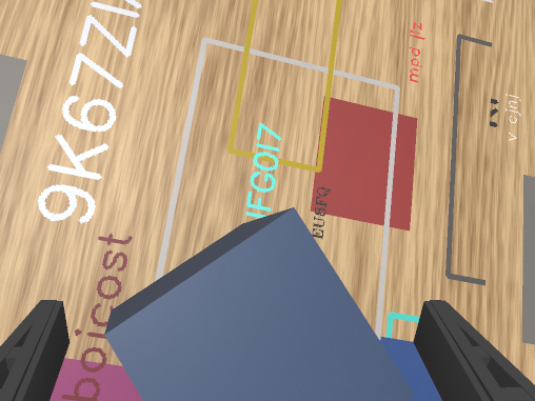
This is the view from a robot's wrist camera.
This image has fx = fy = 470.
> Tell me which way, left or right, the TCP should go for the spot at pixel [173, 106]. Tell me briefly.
Hmm, left.
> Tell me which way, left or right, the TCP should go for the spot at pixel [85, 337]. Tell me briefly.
Hmm, left.
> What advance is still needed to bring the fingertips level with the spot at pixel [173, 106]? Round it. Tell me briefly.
Roughly 2 in.
